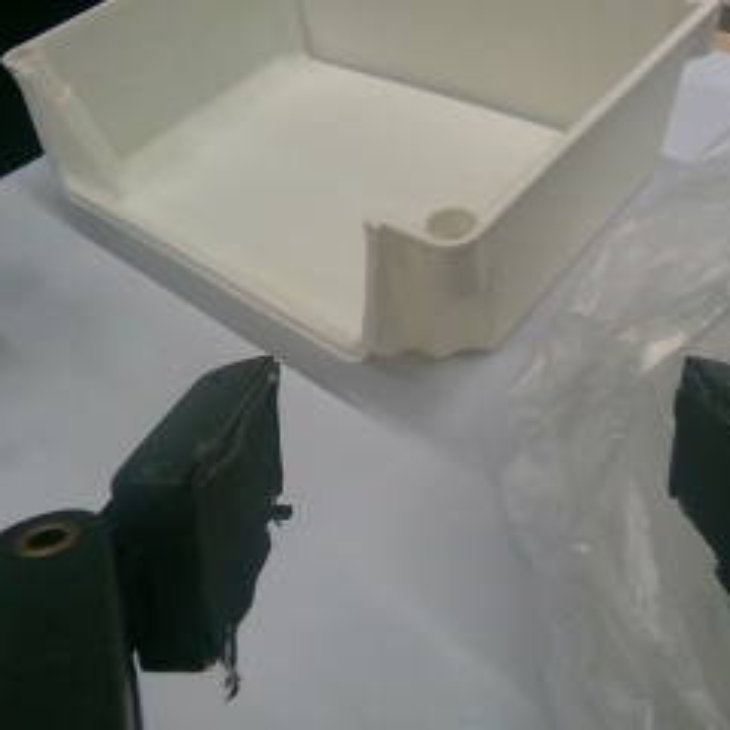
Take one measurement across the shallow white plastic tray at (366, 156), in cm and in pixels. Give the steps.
Real size ≈ 29.8 cm
Edge pixels: (59, 179), (643, 179)
Size in pixels = 643 - 59 = 584 px
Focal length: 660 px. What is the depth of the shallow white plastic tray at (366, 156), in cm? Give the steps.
Depth = focal length · real size / size in pixels = 660 · 29.8 / 584 = 33.7 cm
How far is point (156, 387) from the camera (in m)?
0.287
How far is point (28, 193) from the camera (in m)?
0.397
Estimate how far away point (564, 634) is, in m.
0.200
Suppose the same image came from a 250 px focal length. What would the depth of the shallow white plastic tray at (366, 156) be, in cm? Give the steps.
Depth = focal length · real size / size in pixels = 250 · 29.8 / 584 = 12.8 cm
